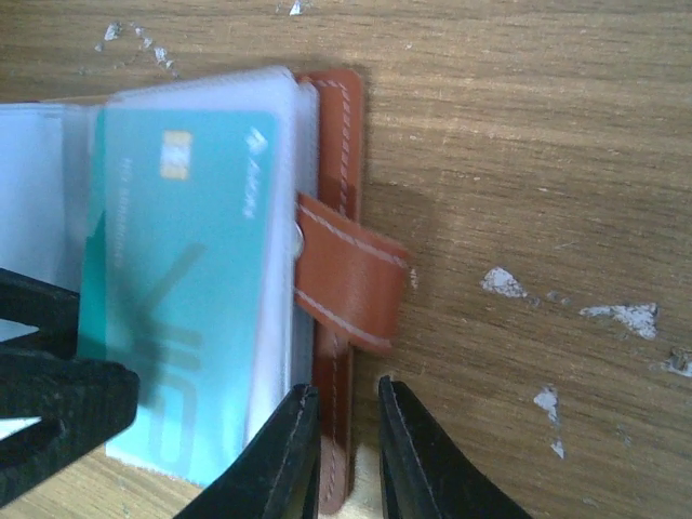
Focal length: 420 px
The camera sees point <643, 478> at a depth of 0.08 m.
Seen from the camera, point <240, 37> lies at a depth of 0.11 m.
Relative to the camera, point <229, 363> sits at a depth of 0.09 m.
Measured from the camera, point <666, 391> is 0.08 m away.
From where the picture was taken, point <383, 376> is about 0.09 m away.
Measured from the camera, point <438, 151> is 0.09 m away.
The picture puts point <657, 340> at a depth of 0.08 m.
